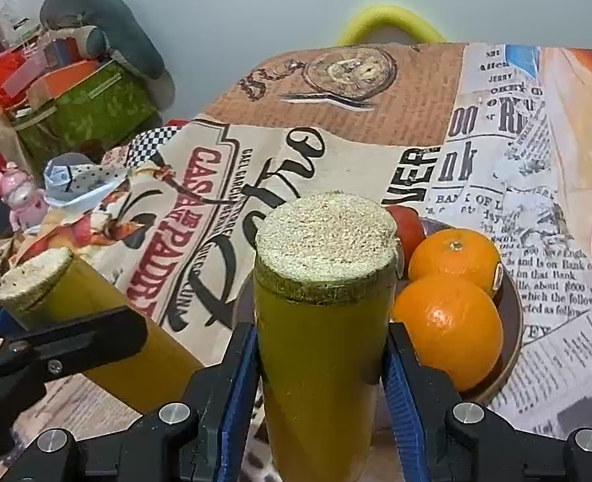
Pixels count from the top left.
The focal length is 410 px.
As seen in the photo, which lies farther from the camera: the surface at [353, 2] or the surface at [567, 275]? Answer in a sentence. Seen from the camera, of the surface at [353, 2] and the surface at [567, 275] the further one is the surface at [353, 2].
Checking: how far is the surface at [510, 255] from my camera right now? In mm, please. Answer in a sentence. Along the camera's viewing axis, the surface at [510, 255] is 285 mm out.
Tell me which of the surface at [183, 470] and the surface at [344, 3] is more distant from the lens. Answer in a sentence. Of the surface at [183, 470] and the surface at [344, 3], the one farther from the camera is the surface at [344, 3].
